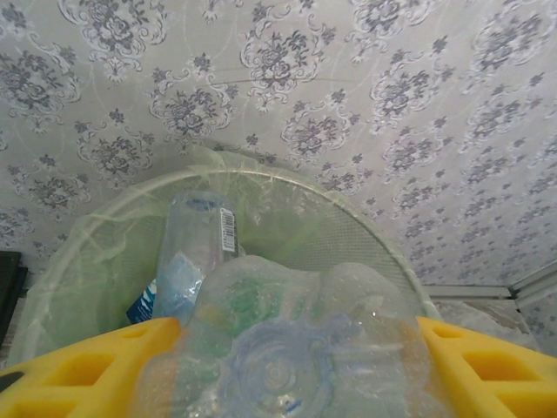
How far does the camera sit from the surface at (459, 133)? 13.9 inches
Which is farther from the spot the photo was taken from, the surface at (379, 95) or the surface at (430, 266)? the surface at (430, 266)
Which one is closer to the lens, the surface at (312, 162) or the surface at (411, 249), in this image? the surface at (312, 162)
